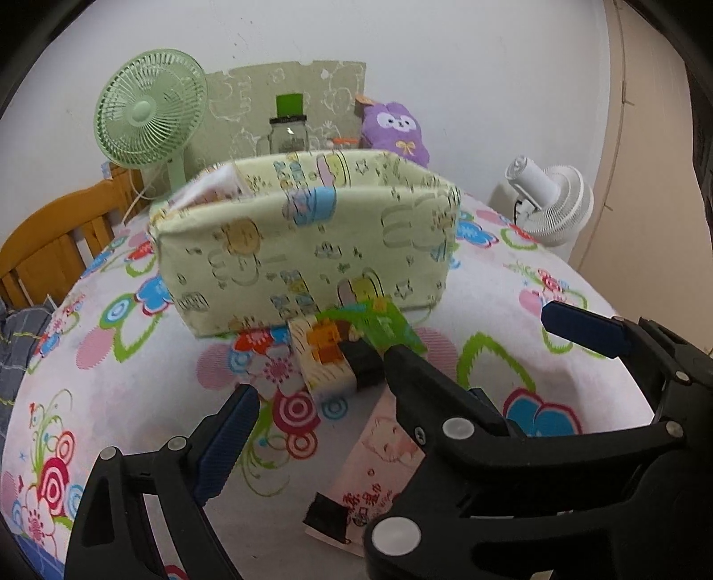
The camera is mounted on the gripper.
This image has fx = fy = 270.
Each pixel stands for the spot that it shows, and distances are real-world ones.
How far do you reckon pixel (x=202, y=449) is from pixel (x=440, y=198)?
~7 inches.
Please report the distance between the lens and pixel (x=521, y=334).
~8 inches.
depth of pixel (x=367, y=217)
~6 inches.
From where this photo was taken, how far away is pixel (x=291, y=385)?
~6 inches.
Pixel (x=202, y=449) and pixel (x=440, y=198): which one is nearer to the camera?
Pixel (x=202, y=449).
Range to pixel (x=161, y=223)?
~5 inches.
